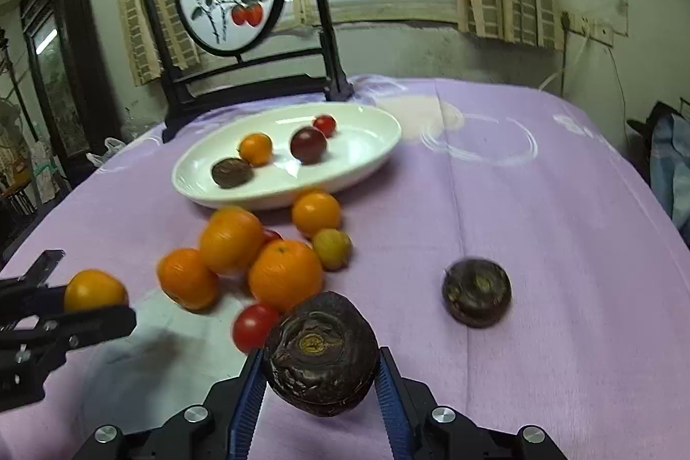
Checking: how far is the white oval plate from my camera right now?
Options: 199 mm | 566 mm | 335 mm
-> 335 mm
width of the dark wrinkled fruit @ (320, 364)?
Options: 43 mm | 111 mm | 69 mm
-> 43 mm
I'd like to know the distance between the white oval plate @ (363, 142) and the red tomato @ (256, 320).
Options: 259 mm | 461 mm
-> 259 mm
